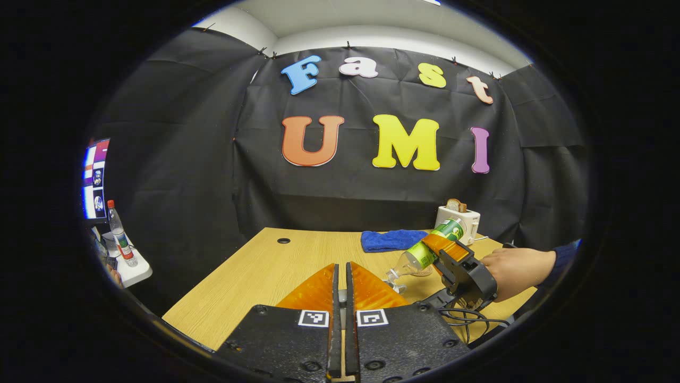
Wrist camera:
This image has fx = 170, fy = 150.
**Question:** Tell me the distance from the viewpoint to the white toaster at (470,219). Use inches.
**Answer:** around 19.3 inches

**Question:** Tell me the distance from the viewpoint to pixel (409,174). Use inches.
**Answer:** around 28.0 inches

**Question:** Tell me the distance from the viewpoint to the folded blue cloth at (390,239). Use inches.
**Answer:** around 23.4 inches

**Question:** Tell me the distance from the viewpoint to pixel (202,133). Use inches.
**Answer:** around 20.7 inches

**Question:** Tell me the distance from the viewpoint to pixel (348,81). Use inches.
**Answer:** around 28.5 inches

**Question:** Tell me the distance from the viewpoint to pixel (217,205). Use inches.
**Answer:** around 25.4 inches

